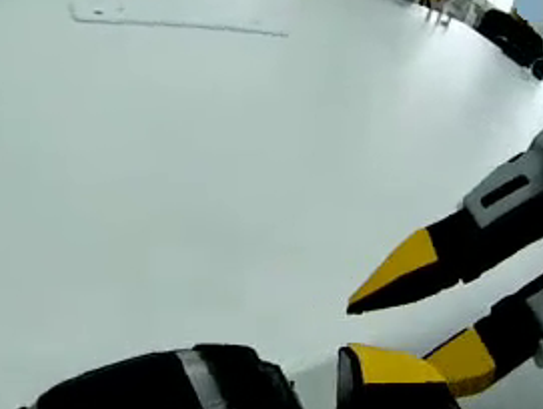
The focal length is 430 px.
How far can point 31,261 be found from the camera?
0.190 meters

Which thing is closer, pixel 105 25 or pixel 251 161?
pixel 251 161

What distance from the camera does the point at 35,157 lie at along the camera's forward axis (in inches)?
9.43

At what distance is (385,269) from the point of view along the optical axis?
195 millimetres

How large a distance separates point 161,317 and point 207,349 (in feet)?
0.363

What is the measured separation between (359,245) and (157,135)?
169 millimetres

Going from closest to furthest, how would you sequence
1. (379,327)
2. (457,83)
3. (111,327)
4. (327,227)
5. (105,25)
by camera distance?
1. (111,327)
2. (379,327)
3. (327,227)
4. (105,25)
5. (457,83)

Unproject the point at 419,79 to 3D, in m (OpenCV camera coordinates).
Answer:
(0.257, -0.195, 0.660)

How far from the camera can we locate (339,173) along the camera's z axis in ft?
1.166

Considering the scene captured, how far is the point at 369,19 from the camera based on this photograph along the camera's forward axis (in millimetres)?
886

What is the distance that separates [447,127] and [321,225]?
34.2 centimetres

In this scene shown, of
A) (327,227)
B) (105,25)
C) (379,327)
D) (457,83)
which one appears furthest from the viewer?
(457,83)

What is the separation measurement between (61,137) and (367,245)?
230 millimetres

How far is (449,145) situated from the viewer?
0.499 meters

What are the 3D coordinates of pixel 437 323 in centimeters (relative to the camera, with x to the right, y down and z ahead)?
(11.8, 8.2, 27.0)

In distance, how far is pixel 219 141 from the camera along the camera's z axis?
325mm

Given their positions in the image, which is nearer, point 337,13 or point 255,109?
point 255,109

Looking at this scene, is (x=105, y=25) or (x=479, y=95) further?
(x=479, y=95)

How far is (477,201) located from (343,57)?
457mm

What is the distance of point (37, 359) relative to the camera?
159mm

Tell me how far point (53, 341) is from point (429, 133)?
470 mm

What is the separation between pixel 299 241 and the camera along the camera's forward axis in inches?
10.95

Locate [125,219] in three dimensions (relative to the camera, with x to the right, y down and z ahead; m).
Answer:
(-0.084, 0.010, 0.236)
